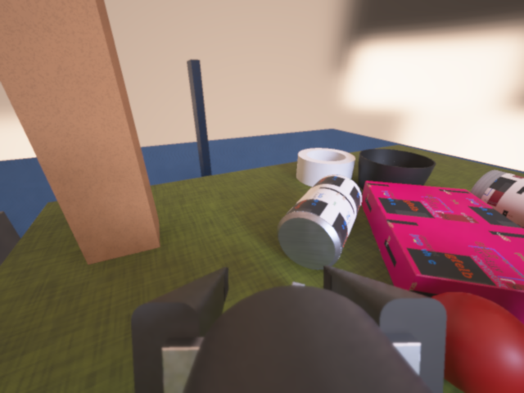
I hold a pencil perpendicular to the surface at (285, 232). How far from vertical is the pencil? 90°
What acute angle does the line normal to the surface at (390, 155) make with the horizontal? 6°
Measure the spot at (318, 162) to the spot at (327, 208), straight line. 19.6 centimeters
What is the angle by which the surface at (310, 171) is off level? 90°
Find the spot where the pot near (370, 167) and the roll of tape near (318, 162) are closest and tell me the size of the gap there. 0.6 centimeters
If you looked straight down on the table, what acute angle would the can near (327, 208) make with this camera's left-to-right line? 59°
